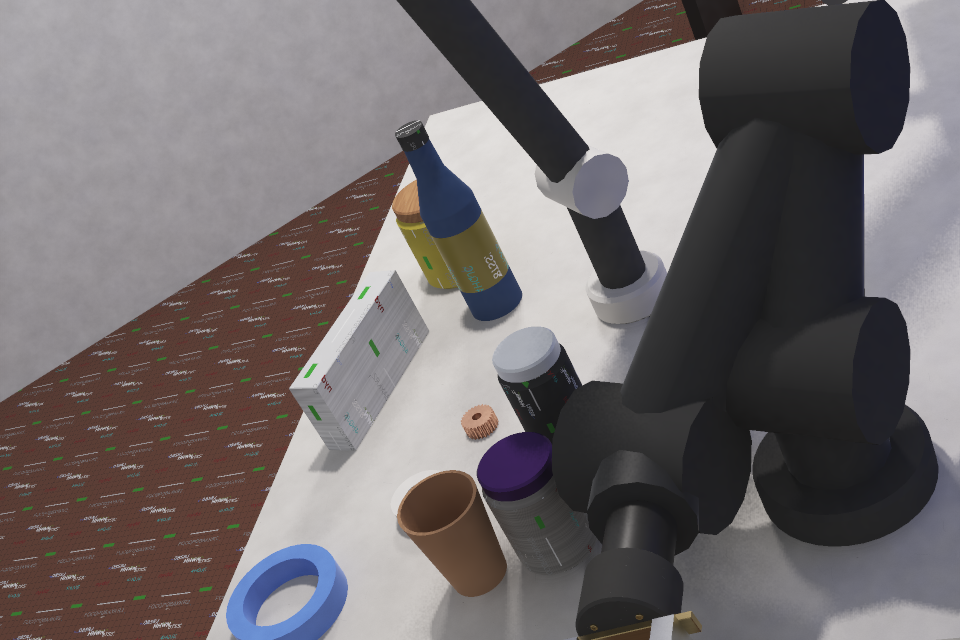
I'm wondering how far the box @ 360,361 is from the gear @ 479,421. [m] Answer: Just about 0.16 meters.
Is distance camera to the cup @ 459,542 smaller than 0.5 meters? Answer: No
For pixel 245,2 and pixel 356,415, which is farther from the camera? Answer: I'd go with pixel 245,2.
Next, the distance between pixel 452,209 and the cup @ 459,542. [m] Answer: Around 0.40 meters, point to point.
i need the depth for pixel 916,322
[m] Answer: Pixel 916,322 sits about 1.13 meters away.
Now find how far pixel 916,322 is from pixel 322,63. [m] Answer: Just about 2.72 meters.
